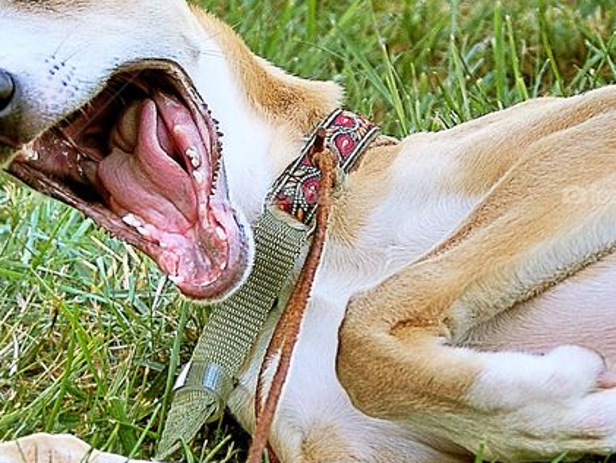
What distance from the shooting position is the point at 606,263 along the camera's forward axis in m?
3.05

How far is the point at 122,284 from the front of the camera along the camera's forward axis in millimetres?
3891

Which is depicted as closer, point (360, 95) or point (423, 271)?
point (423, 271)

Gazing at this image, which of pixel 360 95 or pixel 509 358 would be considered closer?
pixel 509 358

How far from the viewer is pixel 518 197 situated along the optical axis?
10.0ft

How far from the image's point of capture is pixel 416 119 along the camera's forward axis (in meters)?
4.19

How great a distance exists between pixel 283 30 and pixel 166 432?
1628 millimetres

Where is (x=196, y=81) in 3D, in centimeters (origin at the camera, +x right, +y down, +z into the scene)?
(-22, -29, 343)

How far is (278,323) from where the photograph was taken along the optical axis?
3290mm

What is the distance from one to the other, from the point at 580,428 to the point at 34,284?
57.4 inches

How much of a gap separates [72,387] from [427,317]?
2.89ft

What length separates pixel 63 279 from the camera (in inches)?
153

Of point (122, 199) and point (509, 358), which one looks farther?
point (122, 199)

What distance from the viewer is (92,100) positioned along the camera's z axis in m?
3.33

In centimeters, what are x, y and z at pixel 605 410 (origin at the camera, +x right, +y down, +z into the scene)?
(47, 28, 281)

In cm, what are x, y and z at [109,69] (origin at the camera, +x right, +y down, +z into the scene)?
(-37, -30, 327)

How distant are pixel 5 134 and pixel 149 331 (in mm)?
695

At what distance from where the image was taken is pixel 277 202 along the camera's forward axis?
3325 millimetres

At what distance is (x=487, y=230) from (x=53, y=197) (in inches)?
34.4

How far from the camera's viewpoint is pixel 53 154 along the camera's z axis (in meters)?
3.36

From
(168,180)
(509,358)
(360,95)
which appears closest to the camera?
(509,358)

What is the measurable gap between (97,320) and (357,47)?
1.24m

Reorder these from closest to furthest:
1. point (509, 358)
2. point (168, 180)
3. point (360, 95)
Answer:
point (509, 358) < point (168, 180) < point (360, 95)
